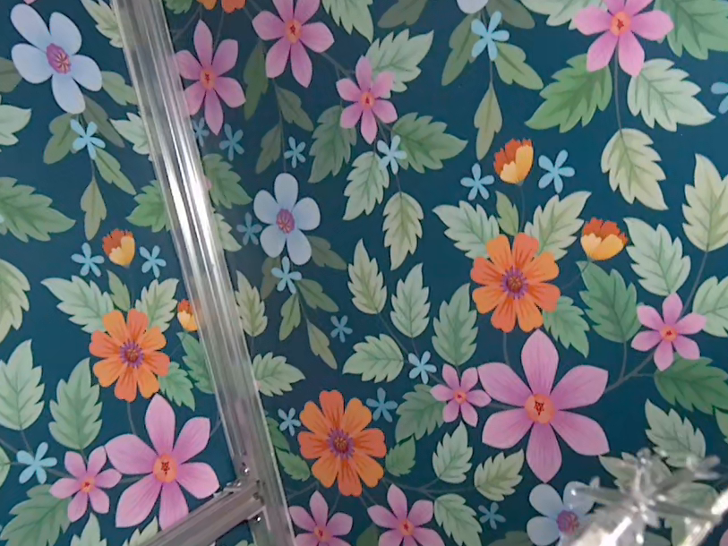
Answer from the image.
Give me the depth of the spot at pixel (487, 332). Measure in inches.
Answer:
about 23 inches
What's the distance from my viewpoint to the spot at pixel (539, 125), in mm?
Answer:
about 527 millimeters
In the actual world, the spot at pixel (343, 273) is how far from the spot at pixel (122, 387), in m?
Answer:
about 0.24 meters
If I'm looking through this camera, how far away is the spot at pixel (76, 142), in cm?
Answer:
about 65 centimeters
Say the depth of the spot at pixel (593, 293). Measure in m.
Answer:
about 0.52 meters
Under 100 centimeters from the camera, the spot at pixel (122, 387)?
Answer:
yes
